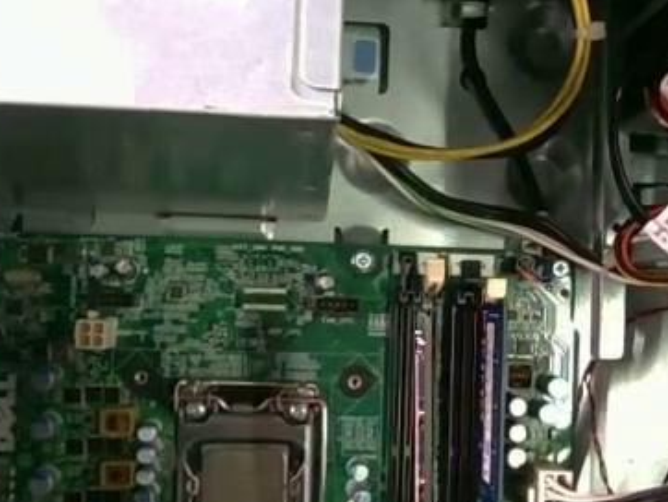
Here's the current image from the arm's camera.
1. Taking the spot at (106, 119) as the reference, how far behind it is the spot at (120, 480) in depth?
Roughly 12.0 cm.
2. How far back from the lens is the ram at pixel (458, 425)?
Roughly 25.3 cm.
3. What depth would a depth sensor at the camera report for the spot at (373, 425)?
Roughly 25.9 cm.
